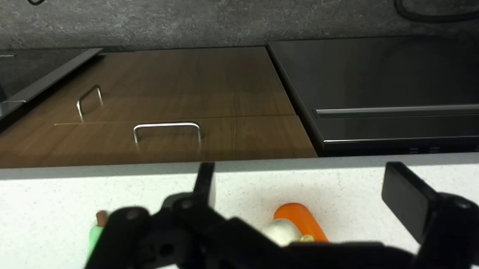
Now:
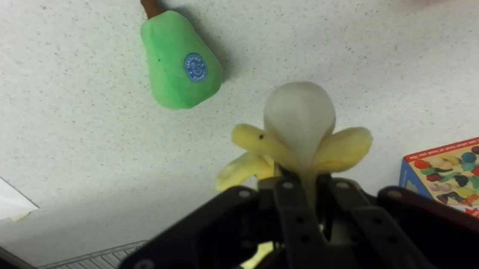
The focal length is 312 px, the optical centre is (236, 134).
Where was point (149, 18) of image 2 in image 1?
[98, 225]
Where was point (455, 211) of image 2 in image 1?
on the gripper
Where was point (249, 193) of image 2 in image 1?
on the gripper
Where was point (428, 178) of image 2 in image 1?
out of view
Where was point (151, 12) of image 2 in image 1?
[100, 222]
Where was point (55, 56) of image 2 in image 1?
[30, 226]
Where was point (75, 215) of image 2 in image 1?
out of view
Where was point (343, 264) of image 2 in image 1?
on the gripper
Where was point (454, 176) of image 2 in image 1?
out of view
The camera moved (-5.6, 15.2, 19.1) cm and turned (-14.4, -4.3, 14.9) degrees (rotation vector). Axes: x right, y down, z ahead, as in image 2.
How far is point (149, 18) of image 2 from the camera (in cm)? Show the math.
Match in image 1: (98, 225)
Lens distortion: small
Without the rotation = (98, 225) rotated by (14.4, 4.3, -14.9) degrees = (147, 170)
Disparity in y = 170 - 18 = 152 px
Pixels from centre = 170 - 134 = 36 px
Depth = (focal length · move down - pixels from centre · move ahead) / disparity = (312 · 15.2 - 36 · 19.1) / 152 = (4742.4 - 687.6) / 152 = 4054.8 / 152 = 26.7 cm
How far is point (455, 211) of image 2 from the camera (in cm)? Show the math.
Match in image 1: it moves with the camera, so can't triangulate
Depth by eye ≈ 10.9 cm
